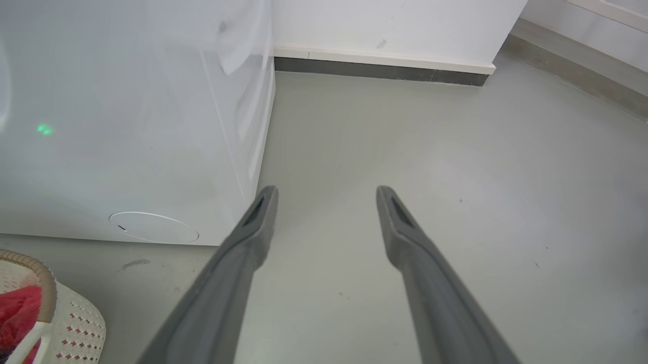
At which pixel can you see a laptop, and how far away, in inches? not in frame
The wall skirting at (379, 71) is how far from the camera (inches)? 31.3
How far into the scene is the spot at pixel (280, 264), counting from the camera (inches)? 16.6
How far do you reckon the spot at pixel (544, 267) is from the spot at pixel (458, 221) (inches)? 6.6
